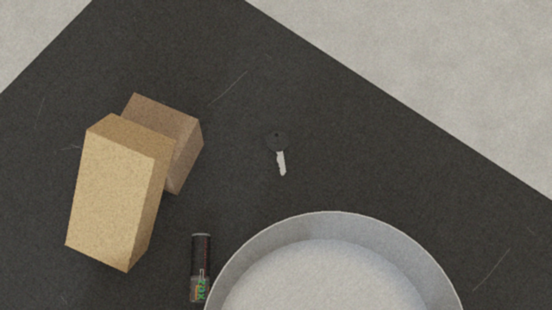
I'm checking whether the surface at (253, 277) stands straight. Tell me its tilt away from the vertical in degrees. 90 degrees
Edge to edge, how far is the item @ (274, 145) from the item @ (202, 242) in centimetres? 9.6 centimeters
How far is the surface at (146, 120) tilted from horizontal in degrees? 0 degrees
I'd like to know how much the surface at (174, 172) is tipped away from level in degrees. 89 degrees
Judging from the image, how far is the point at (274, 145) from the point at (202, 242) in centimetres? 12.9 centimeters
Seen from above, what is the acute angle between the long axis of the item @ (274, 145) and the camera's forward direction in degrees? 28 degrees
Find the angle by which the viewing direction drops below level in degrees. 70 degrees
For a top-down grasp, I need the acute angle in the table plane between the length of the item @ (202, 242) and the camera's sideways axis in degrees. 89 degrees
